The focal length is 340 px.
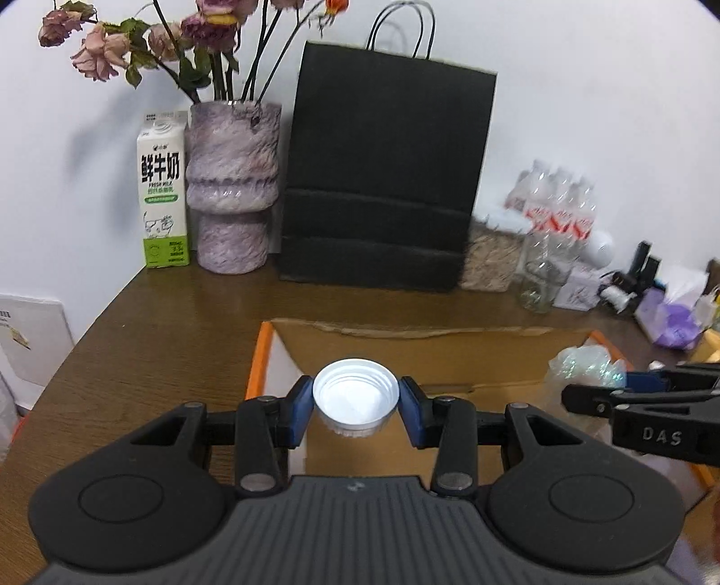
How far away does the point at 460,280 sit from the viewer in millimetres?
503

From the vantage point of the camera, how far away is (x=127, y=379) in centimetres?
25.7

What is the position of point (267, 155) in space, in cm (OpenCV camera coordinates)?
(-11.7, -18.9, 39.8)

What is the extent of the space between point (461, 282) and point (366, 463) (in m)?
0.348

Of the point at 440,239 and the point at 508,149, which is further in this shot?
the point at 508,149

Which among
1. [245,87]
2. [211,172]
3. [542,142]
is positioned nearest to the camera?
[245,87]

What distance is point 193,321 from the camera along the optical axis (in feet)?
1.155

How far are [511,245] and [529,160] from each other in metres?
0.184

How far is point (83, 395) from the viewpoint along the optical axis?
0.226 m

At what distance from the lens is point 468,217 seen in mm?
436

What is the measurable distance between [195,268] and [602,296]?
74.0 centimetres

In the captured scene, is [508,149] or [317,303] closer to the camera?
[317,303]

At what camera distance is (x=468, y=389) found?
0.308 metres

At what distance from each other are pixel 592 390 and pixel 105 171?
2.389 feet

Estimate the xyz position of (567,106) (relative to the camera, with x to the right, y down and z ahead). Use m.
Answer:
(0.385, -0.358, 0.452)

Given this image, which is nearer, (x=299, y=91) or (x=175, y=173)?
(x=299, y=91)

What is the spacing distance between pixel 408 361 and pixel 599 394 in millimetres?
164

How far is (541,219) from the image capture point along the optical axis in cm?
50.2

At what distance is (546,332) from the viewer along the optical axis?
0.289m

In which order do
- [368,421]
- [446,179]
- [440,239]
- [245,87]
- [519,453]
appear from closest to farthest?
[519,453] → [368,421] → [245,87] → [446,179] → [440,239]

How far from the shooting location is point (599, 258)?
545 millimetres

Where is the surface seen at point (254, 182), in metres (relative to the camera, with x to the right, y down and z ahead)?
(-0.132, -0.153, 0.399)

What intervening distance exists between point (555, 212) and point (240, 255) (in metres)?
0.530
